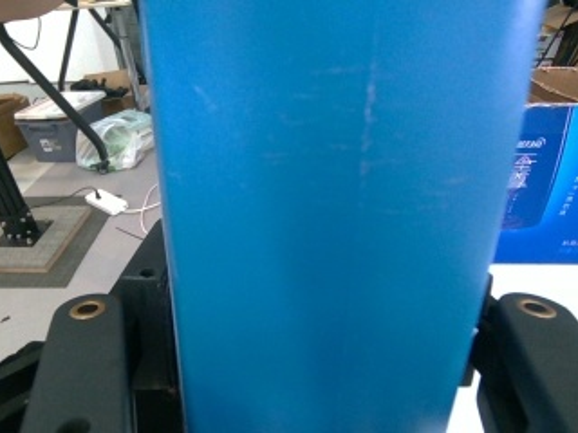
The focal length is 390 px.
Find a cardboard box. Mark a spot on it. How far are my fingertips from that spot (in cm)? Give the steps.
Where the fingertips would meet: pixel (283, 238), depth ≈ 11.2 cm
Cardboard box: pixel (569, 202), depth ≈ 34.3 cm
Forward = object depth − fingertip depth = 34.3 − 11.2 = 23.1 cm
Right of the fingertips ≈ 27.1 cm
Down from the fingertips ≈ -1.8 cm
Distance = √(forward² + right² + down²) = √(23.1² + 27.1² + (-1.8)²) = 35.7 cm
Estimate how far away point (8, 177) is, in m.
1.496
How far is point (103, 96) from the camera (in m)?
2.454
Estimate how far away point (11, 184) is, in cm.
151.3
